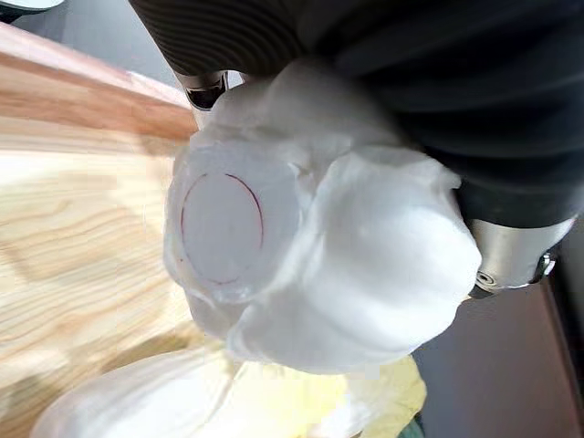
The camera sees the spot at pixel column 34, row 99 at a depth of 0.165 meters.
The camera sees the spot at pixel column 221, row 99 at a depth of 0.083 meters.
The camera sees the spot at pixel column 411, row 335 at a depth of 0.074 meters.
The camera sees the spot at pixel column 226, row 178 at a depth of 0.071 meters.
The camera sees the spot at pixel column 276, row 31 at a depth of 0.066 meters.
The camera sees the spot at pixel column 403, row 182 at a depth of 0.066 meters.
